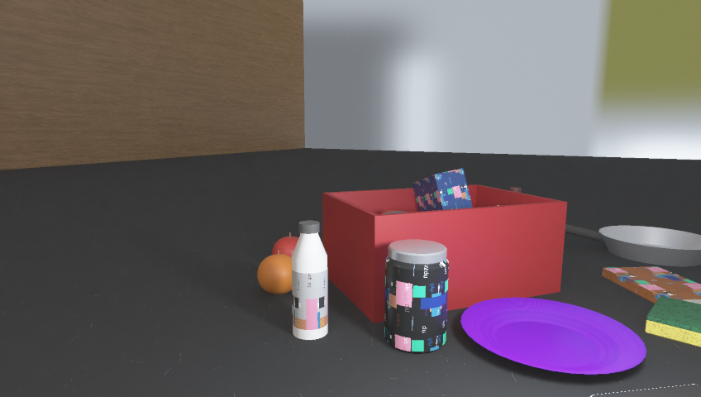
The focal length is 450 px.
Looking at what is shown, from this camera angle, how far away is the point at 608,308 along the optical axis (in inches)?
29.88

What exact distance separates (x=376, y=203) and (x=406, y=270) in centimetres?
37.5

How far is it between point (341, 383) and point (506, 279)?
38.5 cm

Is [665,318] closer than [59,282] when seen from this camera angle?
Yes

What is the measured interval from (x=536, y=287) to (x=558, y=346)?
204mm

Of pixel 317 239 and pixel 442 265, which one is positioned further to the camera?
pixel 317 239

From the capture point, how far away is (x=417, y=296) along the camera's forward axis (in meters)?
0.587

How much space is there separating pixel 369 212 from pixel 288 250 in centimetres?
28.5

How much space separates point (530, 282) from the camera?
80.7cm

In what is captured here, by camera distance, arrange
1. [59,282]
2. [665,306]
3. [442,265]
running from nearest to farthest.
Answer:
[442,265]
[665,306]
[59,282]

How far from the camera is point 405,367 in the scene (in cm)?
57.2

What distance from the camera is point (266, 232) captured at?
4.244 feet

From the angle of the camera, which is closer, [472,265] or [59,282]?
[472,265]

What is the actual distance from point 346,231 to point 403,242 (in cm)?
17.4

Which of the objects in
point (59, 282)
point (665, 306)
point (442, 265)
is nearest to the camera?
point (442, 265)

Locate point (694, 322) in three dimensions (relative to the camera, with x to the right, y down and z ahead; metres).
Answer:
(0.494, 0.178, 0.644)

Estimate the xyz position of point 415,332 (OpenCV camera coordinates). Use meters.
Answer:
(0.086, 0.178, 0.595)

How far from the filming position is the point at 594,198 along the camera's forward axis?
1.952 m

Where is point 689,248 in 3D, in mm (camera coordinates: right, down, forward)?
(830, 122, 1098)

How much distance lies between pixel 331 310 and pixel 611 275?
0.574 metres

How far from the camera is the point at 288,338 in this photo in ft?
2.128

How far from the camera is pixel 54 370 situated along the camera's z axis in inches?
22.16

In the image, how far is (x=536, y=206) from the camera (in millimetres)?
785
